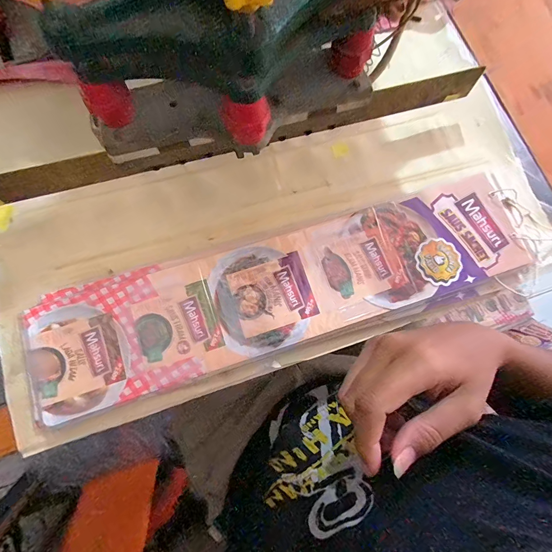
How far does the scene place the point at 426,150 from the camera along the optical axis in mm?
433

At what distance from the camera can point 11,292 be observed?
366 millimetres

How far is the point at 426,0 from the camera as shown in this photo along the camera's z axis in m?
0.51

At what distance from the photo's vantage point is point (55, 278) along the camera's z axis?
1.240 feet

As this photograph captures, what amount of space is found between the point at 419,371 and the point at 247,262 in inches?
8.49

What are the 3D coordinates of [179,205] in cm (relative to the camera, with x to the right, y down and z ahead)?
(-12.2, -8.9, 40.6)

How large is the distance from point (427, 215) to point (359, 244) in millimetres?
91

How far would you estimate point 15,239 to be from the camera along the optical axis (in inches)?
14.67

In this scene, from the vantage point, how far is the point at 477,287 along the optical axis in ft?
1.22

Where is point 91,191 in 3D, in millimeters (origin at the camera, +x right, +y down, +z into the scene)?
(-224, -102, 390)

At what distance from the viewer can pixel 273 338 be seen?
0.35m

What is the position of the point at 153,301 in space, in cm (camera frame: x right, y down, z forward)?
(-13.6, 2.9, 35.4)

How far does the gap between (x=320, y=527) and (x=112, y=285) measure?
30.5 centimetres

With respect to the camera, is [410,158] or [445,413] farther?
[410,158]

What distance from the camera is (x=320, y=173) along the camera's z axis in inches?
16.46

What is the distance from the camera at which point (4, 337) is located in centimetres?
35.9

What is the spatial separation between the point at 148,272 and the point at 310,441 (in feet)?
0.88

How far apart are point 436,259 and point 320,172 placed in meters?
0.18

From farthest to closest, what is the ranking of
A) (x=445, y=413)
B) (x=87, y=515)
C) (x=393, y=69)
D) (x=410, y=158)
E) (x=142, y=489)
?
(x=393, y=69), (x=410, y=158), (x=142, y=489), (x=87, y=515), (x=445, y=413)

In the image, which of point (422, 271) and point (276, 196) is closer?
point (422, 271)

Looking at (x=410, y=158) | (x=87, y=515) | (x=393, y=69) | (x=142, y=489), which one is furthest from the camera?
(x=393, y=69)

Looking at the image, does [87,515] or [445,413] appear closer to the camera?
[445,413]

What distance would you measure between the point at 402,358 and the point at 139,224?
33.7cm
